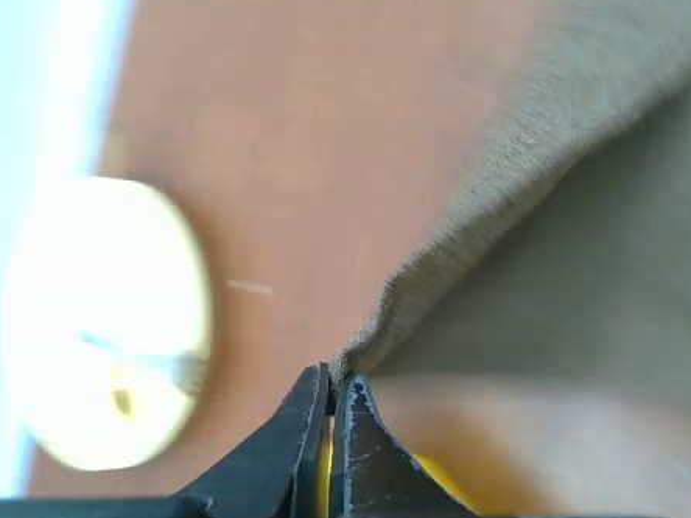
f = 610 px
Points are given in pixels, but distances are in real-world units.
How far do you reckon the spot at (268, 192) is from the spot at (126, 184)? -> ~4 inches.
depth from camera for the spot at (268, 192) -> ~15 inches.
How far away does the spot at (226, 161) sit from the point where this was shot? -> ~16 inches.
